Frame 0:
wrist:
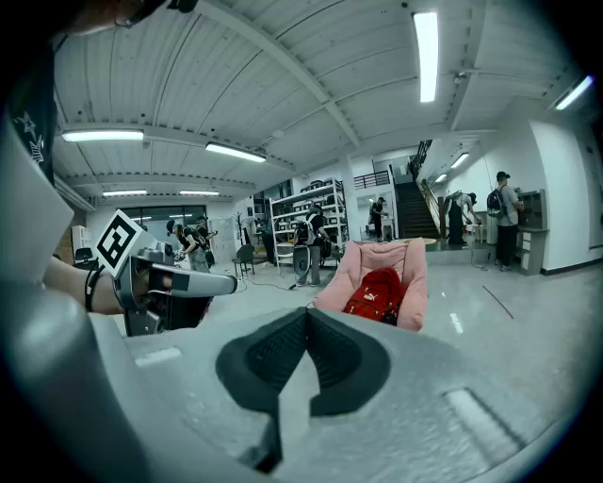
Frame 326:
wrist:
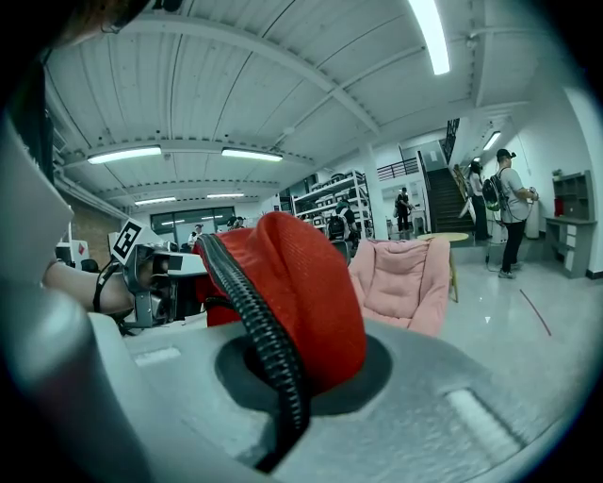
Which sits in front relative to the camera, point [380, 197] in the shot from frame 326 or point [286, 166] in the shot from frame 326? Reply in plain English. Of point [380, 197] in the shot from frame 326 and point [286, 166] in the shot from frame 326, nearest the camera position is point [380, 197] in the shot from frame 326.
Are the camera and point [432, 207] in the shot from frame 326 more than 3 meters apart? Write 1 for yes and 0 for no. 1
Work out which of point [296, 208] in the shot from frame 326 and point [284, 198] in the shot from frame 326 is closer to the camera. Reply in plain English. Between point [296, 208] in the shot from frame 326 and point [284, 198] in the shot from frame 326, the one more in the foreground is point [296, 208] in the shot from frame 326.
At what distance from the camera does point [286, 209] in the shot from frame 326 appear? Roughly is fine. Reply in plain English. Point [286, 209] in the shot from frame 326 is at a depth of 7.0 meters.
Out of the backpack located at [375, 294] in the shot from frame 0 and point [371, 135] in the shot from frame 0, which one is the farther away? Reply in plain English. Checking the backpack located at [375, 294] in the shot from frame 0 against point [371, 135] in the shot from frame 0, the farther from the camera turns out to be point [371, 135] in the shot from frame 0.
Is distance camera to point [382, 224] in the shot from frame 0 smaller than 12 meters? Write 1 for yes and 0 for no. 1
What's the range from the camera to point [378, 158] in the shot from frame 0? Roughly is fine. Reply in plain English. The scene depth at point [378, 158] in the shot from frame 0 is 8.2 meters.
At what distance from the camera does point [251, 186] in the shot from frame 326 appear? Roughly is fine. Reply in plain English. The image puts point [251, 186] in the shot from frame 326 at a depth of 5.3 meters.
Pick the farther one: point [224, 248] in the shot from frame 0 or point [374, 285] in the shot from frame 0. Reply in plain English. Checking point [224, 248] in the shot from frame 0 against point [374, 285] in the shot from frame 0, the farther from the camera turns out to be point [224, 248] in the shot from frame 0.
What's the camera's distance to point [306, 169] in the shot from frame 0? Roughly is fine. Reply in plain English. The distance from the camera to point [306, 169] in the shot from frame 0 is 4.1 meters.
